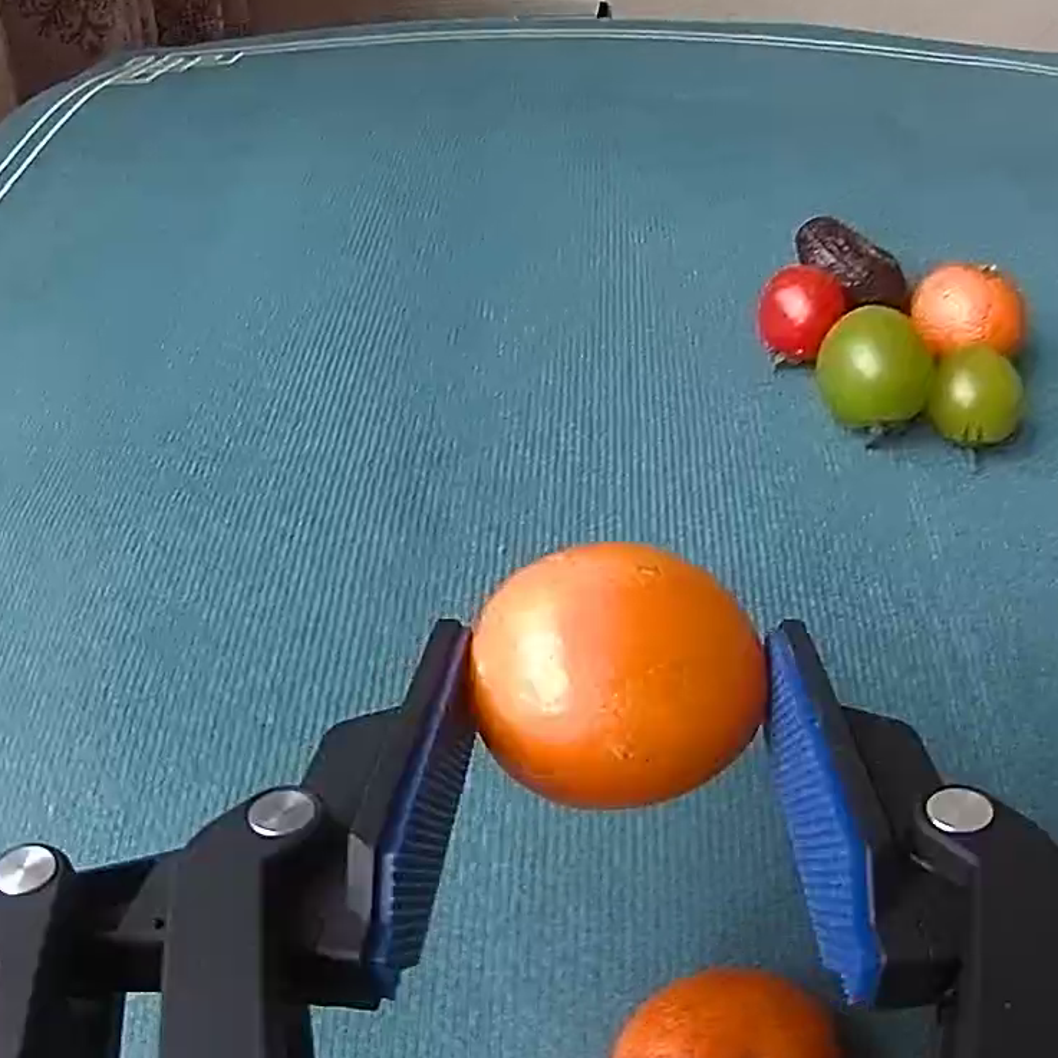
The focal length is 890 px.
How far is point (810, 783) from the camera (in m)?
0.09
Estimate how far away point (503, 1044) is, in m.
0.14
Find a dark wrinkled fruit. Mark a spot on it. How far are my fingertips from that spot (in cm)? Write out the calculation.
Where the fingertips would meet: at (611, 659), depth: about 13.1 cm
Dark wrinkled fruit: at (834, 246), depth: about 28.0 cm
Ahead = object depth - fingertip depth = 28.0 - 13.1 = 14.9 cm
Right of the fingertips: about 7.3 cm
Down from the fingertips: about -9.5 cm
Distance = sqrt(ahead^2 + right^2 + down^2) = sqrt(14.9^2 + 7.3^2 + (-9.5)^2) = 19.1 cm
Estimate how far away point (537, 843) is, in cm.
16.7
